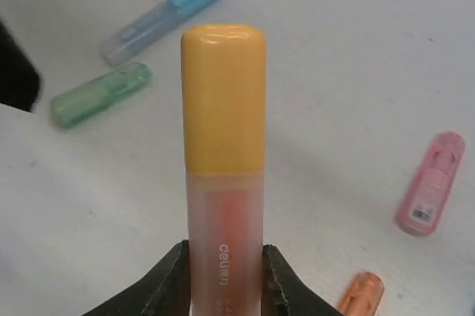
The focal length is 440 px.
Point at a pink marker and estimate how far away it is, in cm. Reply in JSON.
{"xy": [418, 214], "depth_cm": 30.6}
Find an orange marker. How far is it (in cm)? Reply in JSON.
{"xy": [360, 301], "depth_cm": 29.1}
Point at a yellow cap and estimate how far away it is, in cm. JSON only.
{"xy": [221, 55], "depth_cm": 11.5}
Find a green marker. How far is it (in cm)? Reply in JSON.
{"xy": [83, 101], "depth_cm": 34.9}
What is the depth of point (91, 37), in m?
0.383
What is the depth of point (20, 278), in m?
0.320
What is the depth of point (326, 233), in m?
0.318
